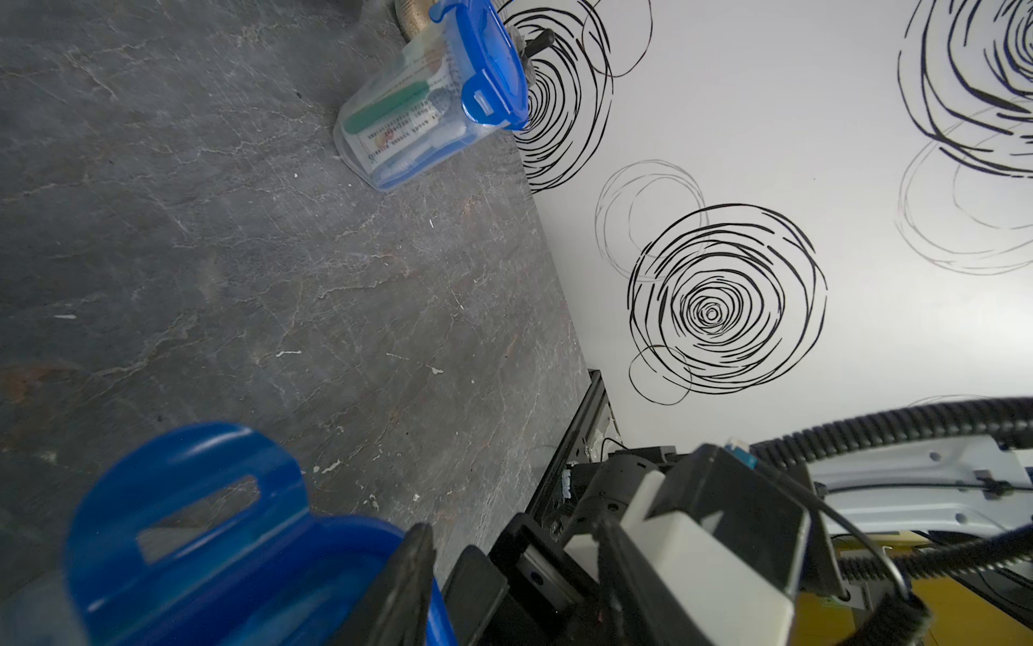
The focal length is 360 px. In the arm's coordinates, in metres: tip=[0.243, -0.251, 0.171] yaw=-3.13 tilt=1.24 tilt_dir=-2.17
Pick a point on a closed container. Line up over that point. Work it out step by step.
Closed container: pixel (409, 124)
Going straight down, the gripper lands at: (212, 516)
Error right in the picture: about 0.032 m
Error up in the picture: about 0.249 m
Picture right, in the arm's axes = (cos(yaw), sin(yaw)) = (cos(-3.13), sin(-3.13)) = (-1.000, -0.012)
Picture up, in the arm's axes = (-sin(yaw), cos(yaw)) = (0.012, -1.000)
Move = error right * picture right + error up * picture up = 0.032 * (-1.000, -0.012) + 0.249 * (0.012, -1.000) = (-0.029, -0.249) m
Goal = tip + move = (0.243, -0.251) + (-0.029, -0.249) = (0.214, -0.500) m
Distance to move = sqrt((-0.029)^2 + (-0.249)^2) = 0.251 m
Lined up to begin with (within 0.02 m)? 0.251 >= 0.02, so no
